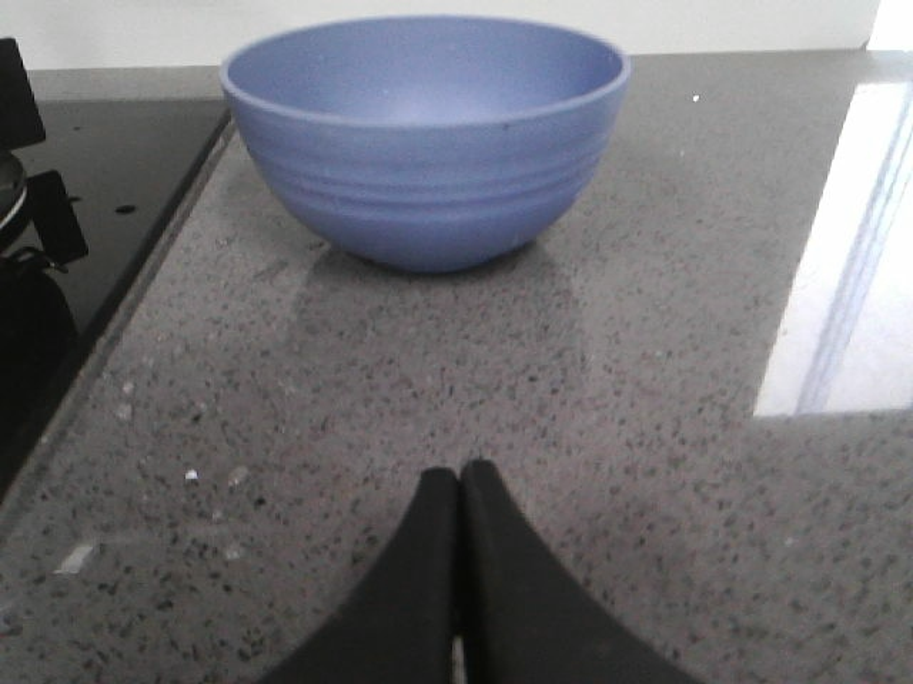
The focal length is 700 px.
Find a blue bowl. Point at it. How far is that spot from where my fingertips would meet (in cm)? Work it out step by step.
Where the fingertips would meet: at (466, 516), depth ≈ 11.7 cm
Blue bowl: at (425, 141), depth ≈ 20.4 cm
Forward = object depth - fingertip depth = 20.4 - 11.7 = 8.7 cm
Right of the fingertips ≈ -1.1 cm
Down from the fingertips ≈ -8.6 cm
Distance = √(forward² + right² + down²) = √(8.7² + (-1.1)² + (-8.6)²) = 12.3 cm
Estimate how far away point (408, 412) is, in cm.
20.7
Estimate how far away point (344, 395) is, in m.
0.214
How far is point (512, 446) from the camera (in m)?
0.196
